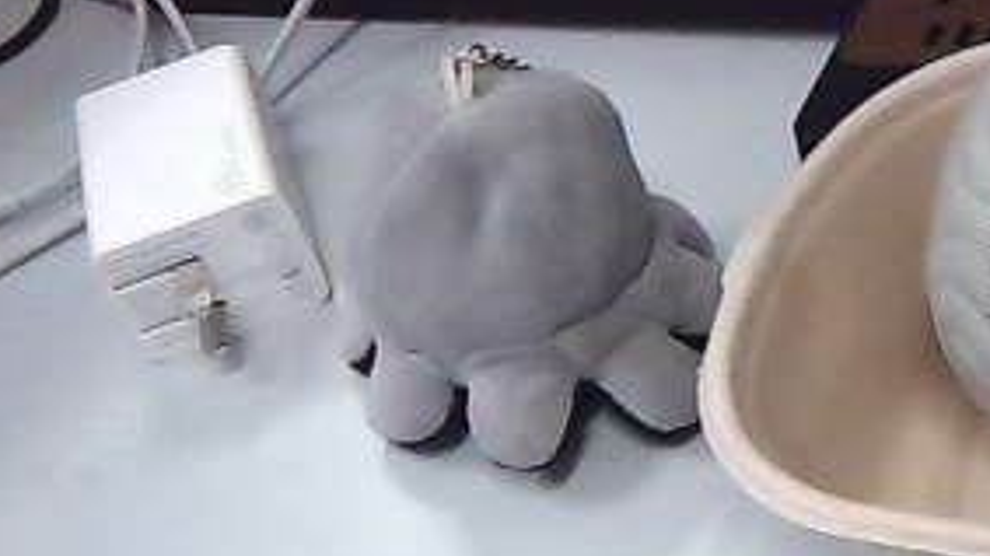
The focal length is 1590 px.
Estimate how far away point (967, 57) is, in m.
0.285
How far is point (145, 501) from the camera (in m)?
0.331
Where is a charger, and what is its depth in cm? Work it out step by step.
Location: (201, 236)
Edge pixels: (94, 251), (287, 169)
Apparent size = sqrt((287 - 94)**2 + (251 - 169)**2) = 210 px
True size ~ 4.4 cm
Distance from the camera = focal length * true size / apparent size = 1590 * 4.4 / 210 = 33.3 cm
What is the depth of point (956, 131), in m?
0.260
